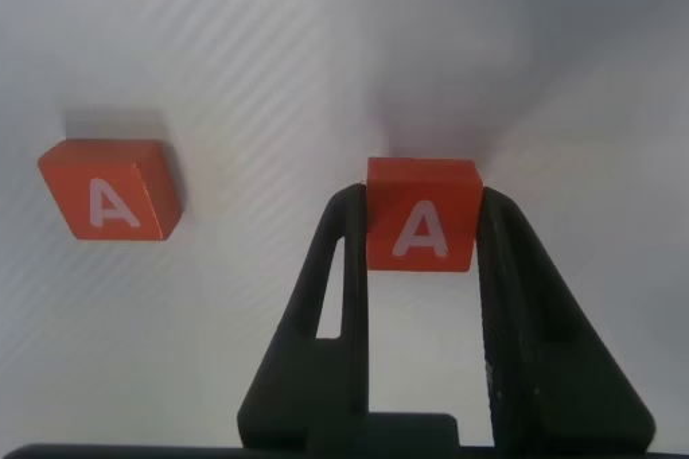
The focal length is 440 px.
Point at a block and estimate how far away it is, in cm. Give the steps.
Pixel: (423, 190)
Endpoints: (422, 271), (425, 159)
Span in pixels = √((425 − 422)² + (271 − 159)²) = 112 px
Physical span ≈ 3.2 cm
Depth = focal length × physical span ÷ span in pixels = 440 × 3.2 ÷ 112 = 12.6 cm
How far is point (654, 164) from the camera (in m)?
0.140
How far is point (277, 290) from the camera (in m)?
0.171
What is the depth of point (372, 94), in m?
0.126
